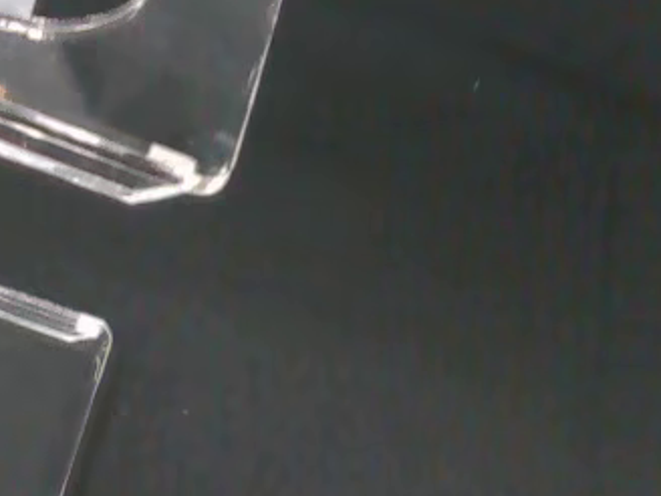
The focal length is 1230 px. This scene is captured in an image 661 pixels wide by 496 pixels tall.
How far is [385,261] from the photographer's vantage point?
0.429 m

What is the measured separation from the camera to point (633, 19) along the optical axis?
0.551m

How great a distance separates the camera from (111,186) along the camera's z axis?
0.593 feet

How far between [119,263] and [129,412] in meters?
0.053

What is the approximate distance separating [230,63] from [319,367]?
0.213 m

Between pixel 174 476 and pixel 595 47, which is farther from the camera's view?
pixel 595 47

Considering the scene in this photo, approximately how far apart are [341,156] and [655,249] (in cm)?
12.8

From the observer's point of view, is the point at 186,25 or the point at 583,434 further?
the point at 583,434

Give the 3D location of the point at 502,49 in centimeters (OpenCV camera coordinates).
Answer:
(6.9, -8.0, 51.0)

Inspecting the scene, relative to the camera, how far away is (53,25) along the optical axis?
18.5cm

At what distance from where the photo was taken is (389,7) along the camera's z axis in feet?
1.641

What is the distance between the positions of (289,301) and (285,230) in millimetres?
28

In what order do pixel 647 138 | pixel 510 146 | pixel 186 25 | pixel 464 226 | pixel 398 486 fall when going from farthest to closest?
pixel 647 138 > pixel 510 146 > pixel 464 226 > pixel 398 486 > pixel 186 25

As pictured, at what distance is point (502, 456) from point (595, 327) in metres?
0.071

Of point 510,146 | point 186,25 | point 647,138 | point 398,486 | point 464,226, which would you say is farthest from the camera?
point 647,138

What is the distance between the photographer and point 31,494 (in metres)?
0.335

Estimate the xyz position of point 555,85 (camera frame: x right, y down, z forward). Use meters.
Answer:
(0.090, -0.065, 0.510)

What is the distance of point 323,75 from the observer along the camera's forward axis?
0.466m

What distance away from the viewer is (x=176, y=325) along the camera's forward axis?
1.257 ft

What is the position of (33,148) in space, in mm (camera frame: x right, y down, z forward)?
(-43, -15, 178)

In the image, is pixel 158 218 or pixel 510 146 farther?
pixel 510 146

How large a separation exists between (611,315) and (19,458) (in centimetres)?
22.3

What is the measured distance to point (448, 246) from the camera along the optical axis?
0.443 metres
